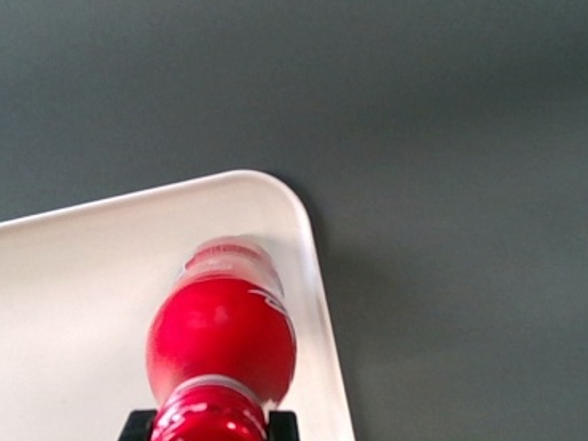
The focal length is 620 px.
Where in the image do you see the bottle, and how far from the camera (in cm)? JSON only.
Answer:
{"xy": [219, 339], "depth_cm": 16.8}

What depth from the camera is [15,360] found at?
0.323 metres

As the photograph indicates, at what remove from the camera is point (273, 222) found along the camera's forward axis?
32.2 centimetres

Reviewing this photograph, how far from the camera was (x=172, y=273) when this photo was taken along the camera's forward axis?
0.323 meters

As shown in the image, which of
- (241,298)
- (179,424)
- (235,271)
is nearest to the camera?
(179,424)

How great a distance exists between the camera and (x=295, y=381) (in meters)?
0.321

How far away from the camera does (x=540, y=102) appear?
1.063 feet

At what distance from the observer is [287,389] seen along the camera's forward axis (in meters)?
0.184

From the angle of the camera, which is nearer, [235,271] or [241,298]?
[241,298]

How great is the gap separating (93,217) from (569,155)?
0.249 metres

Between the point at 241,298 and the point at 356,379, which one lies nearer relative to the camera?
the point at 241,298

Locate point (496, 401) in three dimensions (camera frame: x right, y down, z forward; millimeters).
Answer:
(104, 94, 323)

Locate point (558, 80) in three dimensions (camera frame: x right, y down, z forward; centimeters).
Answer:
(13.4, -7.1, 32.4)

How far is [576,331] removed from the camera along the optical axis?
1.059ft

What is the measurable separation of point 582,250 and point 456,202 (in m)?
0.068

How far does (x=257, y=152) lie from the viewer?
1.063 feet

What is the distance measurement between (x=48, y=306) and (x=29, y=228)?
44 millimetres

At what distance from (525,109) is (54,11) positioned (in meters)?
0.253
